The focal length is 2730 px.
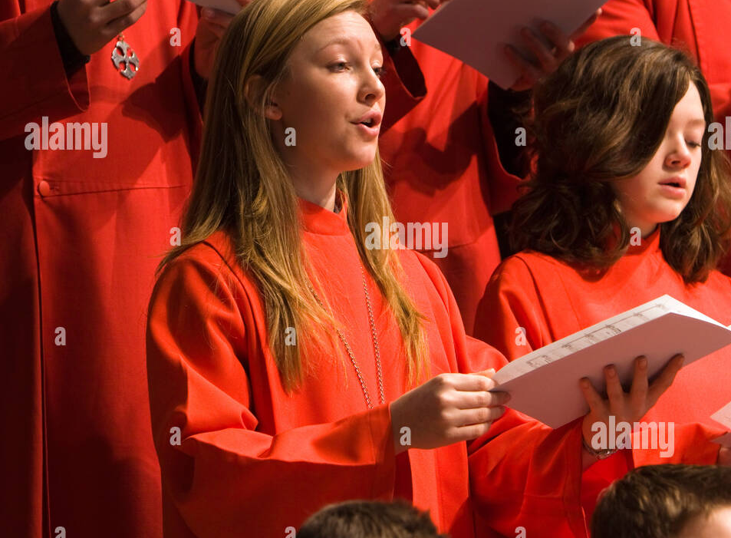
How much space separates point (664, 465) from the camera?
3.80 metres

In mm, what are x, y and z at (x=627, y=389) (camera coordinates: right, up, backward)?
(399, -184, -4162)

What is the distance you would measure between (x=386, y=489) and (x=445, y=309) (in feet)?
2.92

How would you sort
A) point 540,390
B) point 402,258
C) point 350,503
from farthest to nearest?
1. point 402,258
2. point 540,390
3. point 350,503

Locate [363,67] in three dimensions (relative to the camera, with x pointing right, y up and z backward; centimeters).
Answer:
(0, 33, -455)

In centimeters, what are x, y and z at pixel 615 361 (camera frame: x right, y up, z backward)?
(37, -14, -403)

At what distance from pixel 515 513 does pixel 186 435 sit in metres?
0.77

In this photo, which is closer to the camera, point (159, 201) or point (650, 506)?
point (650, 506)

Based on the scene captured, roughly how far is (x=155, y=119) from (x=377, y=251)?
34.3 inches

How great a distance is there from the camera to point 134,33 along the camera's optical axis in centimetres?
547

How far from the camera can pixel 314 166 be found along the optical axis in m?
4.55

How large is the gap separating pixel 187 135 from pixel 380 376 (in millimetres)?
1242

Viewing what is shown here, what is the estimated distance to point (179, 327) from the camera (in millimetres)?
4157

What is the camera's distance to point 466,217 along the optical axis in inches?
228

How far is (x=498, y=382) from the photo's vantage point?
12.8ft

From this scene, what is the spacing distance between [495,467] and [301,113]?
2.19 ft

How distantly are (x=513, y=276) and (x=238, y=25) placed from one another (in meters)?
0.76

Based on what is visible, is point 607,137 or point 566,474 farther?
point 607,137

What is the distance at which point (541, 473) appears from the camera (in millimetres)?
4320

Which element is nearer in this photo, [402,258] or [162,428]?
[162,428]

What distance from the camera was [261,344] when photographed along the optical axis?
13.7 feet

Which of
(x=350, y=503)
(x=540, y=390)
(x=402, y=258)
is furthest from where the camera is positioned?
(x=402, y=258)

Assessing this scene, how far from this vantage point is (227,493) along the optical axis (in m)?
3.89
